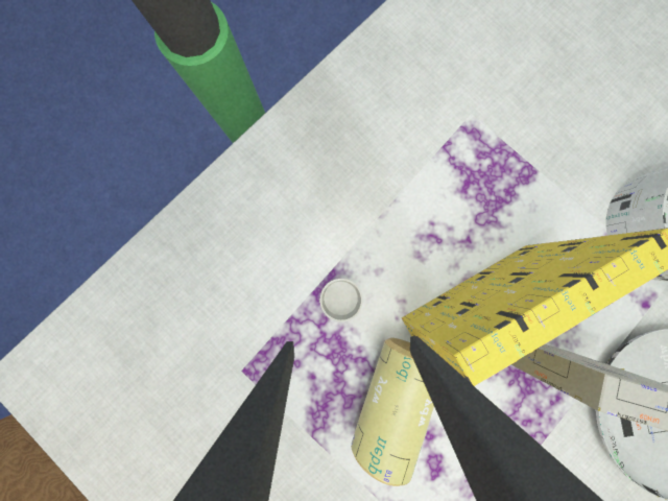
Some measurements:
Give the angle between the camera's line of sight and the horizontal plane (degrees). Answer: 86°.
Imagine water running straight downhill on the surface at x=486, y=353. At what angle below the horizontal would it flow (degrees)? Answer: 0°.
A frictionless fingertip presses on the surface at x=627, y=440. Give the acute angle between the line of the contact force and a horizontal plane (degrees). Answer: 90°.
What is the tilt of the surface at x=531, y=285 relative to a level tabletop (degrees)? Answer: 90°.
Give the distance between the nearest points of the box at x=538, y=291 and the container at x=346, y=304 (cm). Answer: 5 cm.
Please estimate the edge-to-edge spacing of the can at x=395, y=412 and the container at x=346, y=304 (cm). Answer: 4 cm.
